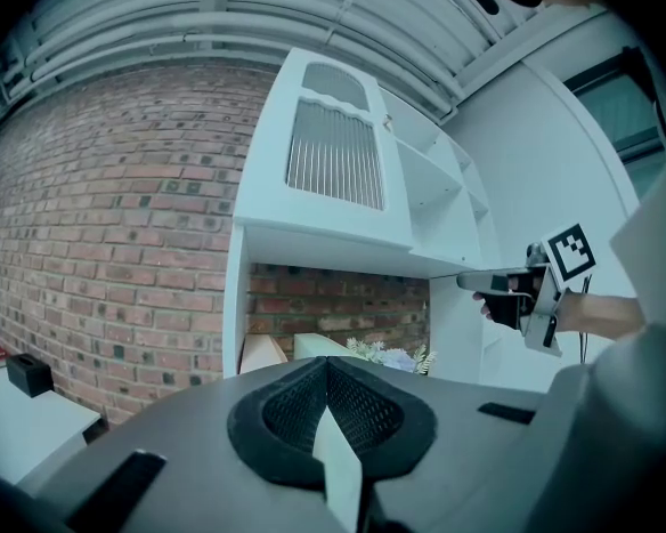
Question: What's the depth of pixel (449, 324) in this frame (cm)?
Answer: About 57.2 cm.

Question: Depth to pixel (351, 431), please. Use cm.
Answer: About 7.4 cm.

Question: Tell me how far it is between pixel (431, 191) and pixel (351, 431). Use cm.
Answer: About 75.3 cm.

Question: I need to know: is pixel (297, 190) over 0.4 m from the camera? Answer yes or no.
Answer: No.

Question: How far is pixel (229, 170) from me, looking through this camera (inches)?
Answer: About 19.3 in.

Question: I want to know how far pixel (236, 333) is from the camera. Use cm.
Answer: About 18.9 cm.

